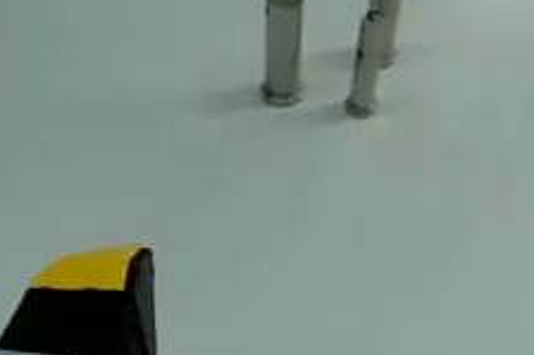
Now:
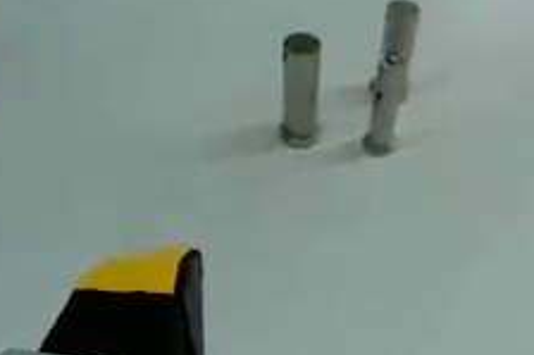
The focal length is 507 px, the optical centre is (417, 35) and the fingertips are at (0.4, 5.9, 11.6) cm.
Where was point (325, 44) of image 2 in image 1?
[307, 1]
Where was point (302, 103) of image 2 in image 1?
[284, 62]
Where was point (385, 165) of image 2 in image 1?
[366, 129]
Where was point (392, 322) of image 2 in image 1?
[364, 289]
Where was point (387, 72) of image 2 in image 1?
[368, 29]
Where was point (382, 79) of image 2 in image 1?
[364, 37]
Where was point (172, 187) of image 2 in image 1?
[152, 148]
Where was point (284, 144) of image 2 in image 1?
[266, 102]
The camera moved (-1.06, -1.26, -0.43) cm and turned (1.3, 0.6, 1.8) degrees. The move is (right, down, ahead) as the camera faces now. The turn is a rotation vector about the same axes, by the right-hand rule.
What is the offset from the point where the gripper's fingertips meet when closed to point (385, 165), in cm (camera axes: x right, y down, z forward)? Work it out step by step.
In image 1: (366, 129)
Lens distortion: small
With the camera's turn undone = (366, 129) rotated by (-1.3, -0.6, -1.8) degrees = (364, 143)
Shift in y = 143 - 165 = -22 px
Pixels from centre = 143 - 35 = 108 px
Depth = (focal length * move down - pixels from centre * move ahead) / shift = (507 * (-1.26) - 108 * (-0.43)) / (-22) = (-638.82 - (-46.44)) / (-22) = -592.38 / (-22) = 26.9 cm
Right of the camera: about -1.8 cm
Down from the camera: about 7.1 cm
Offset = (right, down, depth) - fingertips = (-1.8, 7.1, 26.9) - (0.4, 5.9, 11.6) = (-2.2, 1.2, 15.3) cm
Between the fingers? no
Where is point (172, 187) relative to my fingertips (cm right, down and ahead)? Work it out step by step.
In image 1: (152, 148)
Lens distortion: too large to triangulate
Estimated depth: about 23.4 cm
Right of the camera: about -12.8 cm
Down from the camera: about 7.9 cm
Offset = (right, down, depth) - fingertips = (-12.8, 7.9, 23.4) - (0.4, 5.9, 11.6) = (-13.2, 2.0, 11.8) cm
Between the fingers? no
